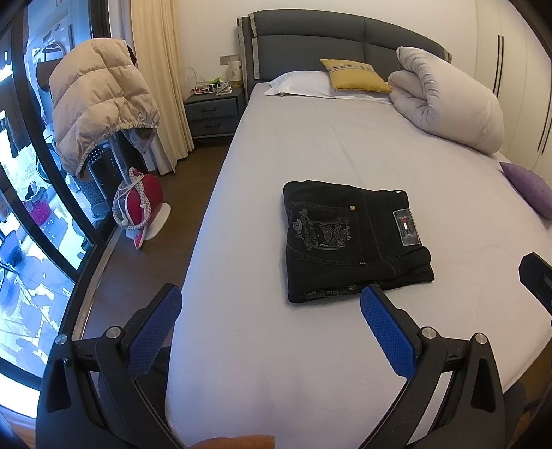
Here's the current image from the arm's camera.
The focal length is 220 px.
Does the photo show an embroidered back pocket? Return a boolean. -> true
For this image, determine the depth of the yellow cushion. (Unit: meters)
Not visible? Then just say NOT_FOUND. -> 0.986 m
I want to know how far the lavender bed sheet seen at <277, 367> is from the spot at pixel <278, 156>. (Unit: meters)
Not visible? Then just say NOT_FOUND. -> 0.475 m
The black jeans seen at <355, 240> from the spot at pixel <393, 104>, distance in meters? Not visible? Then just say NOT_FOUND. -> 1.189 m
